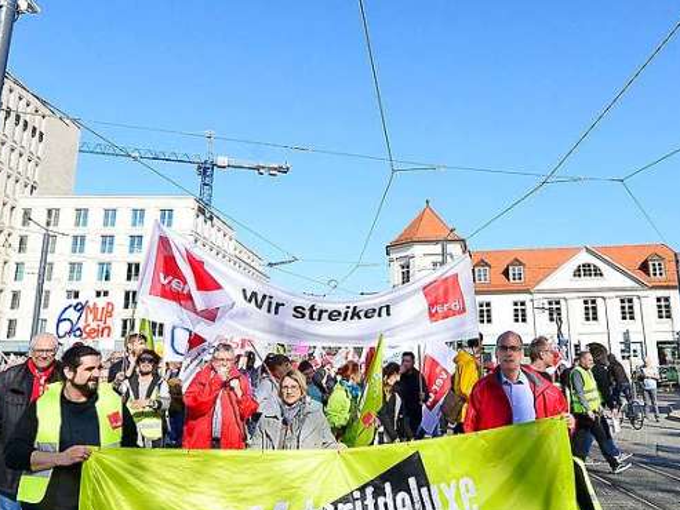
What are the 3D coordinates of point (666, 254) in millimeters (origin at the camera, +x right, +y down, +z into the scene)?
(34029, -140, 68479)

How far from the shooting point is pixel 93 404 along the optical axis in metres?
4.65

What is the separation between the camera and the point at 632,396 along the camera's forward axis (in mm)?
17251

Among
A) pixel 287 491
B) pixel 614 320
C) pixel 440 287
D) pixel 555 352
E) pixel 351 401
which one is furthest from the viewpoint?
pixel 614 320

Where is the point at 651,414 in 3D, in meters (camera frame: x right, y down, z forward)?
(10.36, 5.22, 22.33)

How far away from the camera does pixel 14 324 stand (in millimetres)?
73353

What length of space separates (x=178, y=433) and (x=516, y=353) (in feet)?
18.1

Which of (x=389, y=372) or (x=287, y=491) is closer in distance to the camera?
(x=287, y=491)

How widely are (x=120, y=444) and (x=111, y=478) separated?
55 centimetres

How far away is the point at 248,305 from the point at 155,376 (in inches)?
63.0

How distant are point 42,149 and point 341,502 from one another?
82205mm

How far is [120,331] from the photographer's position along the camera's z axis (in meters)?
74.9

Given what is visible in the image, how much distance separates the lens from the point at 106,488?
175 inches

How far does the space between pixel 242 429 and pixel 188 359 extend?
8.65 ft

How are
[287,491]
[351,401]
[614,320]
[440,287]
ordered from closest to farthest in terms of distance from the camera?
[287,491] < [440,287] < [351,401] < [614,320]

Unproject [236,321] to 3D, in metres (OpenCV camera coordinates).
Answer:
(-1.27, 0.81, 8.70)

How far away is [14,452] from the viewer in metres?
4.34

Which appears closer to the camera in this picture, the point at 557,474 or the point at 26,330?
the point at 557,474

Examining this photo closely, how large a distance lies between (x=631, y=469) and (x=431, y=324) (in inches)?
200

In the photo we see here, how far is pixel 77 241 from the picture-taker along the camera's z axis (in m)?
75.2

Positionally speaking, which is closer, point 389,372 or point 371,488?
point 371,488

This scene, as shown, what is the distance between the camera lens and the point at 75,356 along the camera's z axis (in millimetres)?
4469

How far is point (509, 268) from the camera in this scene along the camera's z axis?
68617 millimetres
